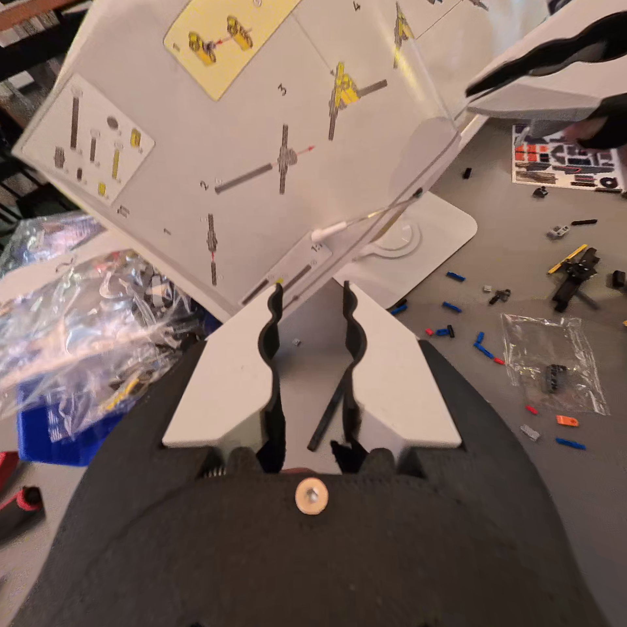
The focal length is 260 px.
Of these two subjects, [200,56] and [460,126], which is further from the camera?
[460,126]

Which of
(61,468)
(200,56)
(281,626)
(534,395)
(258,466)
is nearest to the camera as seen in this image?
(281,626)

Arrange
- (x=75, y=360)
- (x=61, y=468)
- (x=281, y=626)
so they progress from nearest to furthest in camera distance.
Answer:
(x=281, y=626) < (x=75, y=360) < (x=61, y=468)

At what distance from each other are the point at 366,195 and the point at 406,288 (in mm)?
205

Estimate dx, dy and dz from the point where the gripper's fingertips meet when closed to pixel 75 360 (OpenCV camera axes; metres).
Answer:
(-0.194, 0.054, 0.063)

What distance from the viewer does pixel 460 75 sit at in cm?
23.2

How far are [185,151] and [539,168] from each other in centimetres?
54.5

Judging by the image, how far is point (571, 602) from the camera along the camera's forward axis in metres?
0.041

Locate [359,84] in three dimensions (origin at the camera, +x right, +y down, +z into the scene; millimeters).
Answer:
(29, -148, 169)

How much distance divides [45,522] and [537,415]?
0.580 metres

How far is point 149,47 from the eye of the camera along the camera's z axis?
143mm

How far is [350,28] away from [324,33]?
1.7 cm

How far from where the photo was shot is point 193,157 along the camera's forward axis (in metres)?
0.169

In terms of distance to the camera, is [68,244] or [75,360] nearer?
[75,360]

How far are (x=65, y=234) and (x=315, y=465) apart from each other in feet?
1.285

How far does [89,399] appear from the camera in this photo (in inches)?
10.61

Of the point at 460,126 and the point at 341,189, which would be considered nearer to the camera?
the point at 341,189

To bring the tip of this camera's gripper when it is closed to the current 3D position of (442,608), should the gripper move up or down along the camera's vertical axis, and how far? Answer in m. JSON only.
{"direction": "down", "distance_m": 0.057}

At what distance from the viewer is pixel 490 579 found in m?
0.040

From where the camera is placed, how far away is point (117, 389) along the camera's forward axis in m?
0.274

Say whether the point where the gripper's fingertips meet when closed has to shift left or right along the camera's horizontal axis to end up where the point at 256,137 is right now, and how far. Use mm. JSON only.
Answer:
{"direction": "left", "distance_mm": 37}

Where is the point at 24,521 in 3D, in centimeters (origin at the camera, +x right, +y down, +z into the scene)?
(-33.7, 24.2, 30.7)

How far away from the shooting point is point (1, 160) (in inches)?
47.61

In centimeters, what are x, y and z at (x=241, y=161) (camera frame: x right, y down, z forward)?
(-4.8, -10.0, 17.3)

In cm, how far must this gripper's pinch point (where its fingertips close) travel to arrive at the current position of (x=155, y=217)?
12.6

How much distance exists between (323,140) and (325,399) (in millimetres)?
264

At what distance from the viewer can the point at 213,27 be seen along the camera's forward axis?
145 mm
